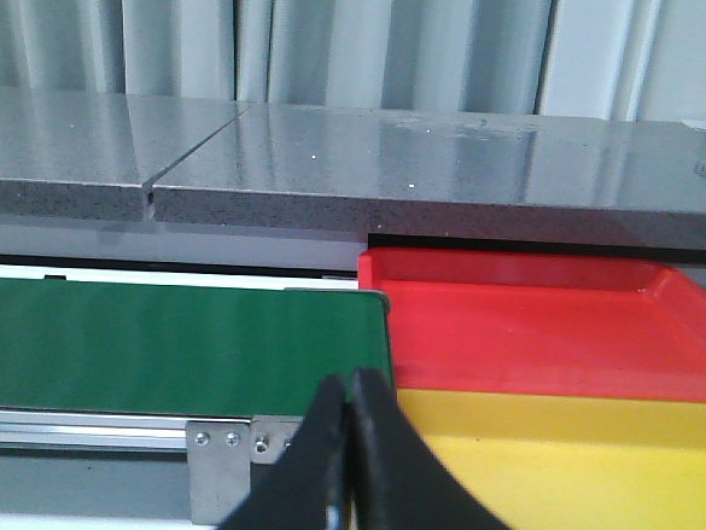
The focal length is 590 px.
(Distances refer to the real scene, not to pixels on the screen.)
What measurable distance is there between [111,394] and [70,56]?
1.096m

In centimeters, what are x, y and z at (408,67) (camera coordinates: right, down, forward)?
(11.2, -40.0, 120.1)

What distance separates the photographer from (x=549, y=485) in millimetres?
363

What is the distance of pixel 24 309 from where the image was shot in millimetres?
399

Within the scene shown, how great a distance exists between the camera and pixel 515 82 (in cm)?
119.7

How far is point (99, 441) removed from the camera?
1.013ft

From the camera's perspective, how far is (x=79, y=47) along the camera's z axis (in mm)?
1187

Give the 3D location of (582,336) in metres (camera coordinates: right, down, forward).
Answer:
(0.204, 0.063, 0.535)

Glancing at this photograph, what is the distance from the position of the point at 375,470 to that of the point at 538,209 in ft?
1.782

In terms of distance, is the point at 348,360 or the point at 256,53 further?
the point at 256,53

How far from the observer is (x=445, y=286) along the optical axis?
61.8 cm

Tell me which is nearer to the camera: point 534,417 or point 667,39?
point 534,417

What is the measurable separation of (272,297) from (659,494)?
0.902ft

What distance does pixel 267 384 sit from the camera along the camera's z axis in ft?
1.097

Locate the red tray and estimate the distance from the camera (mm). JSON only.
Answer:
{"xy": [542, 331], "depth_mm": 539}

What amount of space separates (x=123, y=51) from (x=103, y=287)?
0.919m

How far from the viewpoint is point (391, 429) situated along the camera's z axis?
0.089m

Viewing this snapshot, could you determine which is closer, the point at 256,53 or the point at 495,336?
the point at 495,336
